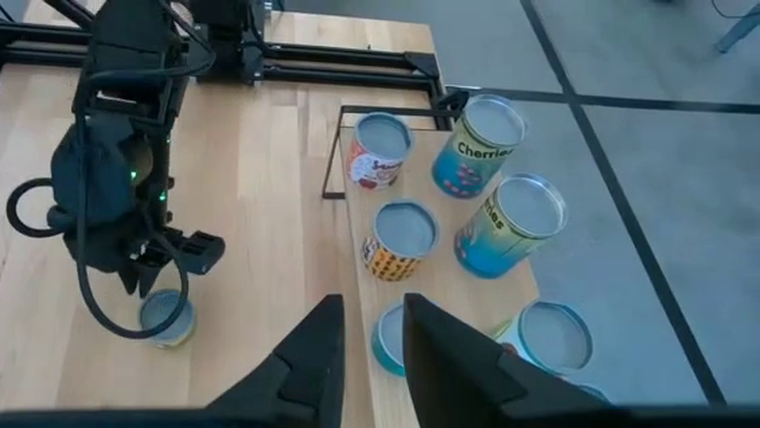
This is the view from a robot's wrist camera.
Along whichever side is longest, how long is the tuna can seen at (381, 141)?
8.4 cm
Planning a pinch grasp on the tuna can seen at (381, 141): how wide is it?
5.8 cm
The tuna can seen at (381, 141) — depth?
46.6 cm
